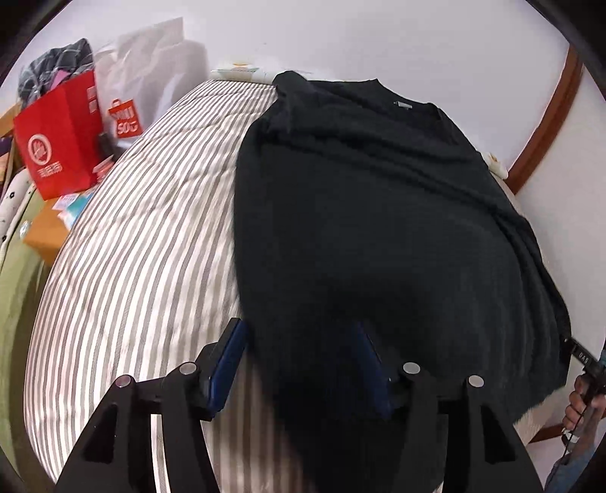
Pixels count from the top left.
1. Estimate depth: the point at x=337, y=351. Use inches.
4.9 inches
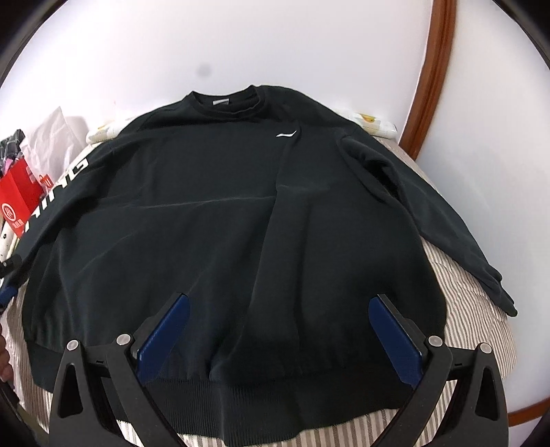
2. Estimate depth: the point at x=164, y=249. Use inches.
7.8 inches
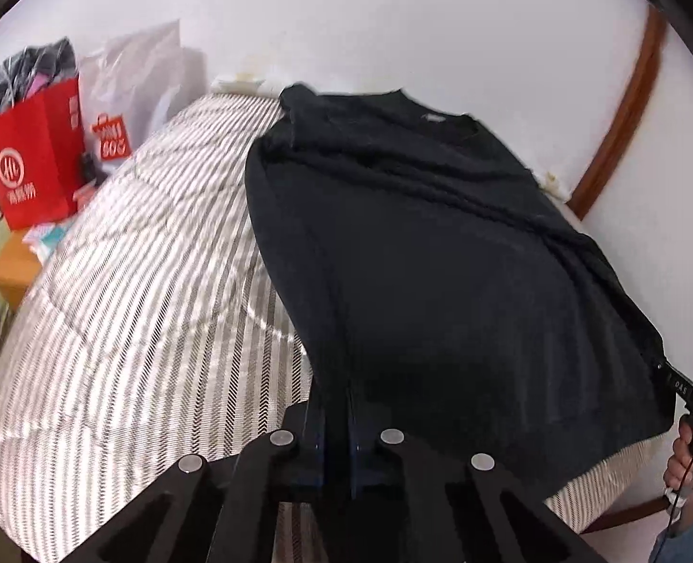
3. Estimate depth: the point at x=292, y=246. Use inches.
7.0 inches
